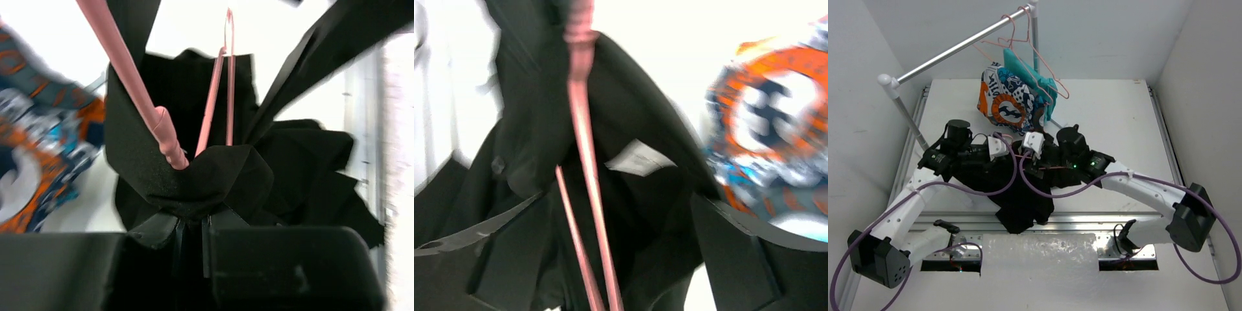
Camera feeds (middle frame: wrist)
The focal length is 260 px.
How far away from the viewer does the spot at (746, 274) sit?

About 85 mm

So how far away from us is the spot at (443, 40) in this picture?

About 377 mm

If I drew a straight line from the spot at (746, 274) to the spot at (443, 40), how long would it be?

About 478 mm

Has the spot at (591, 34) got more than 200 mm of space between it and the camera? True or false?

False

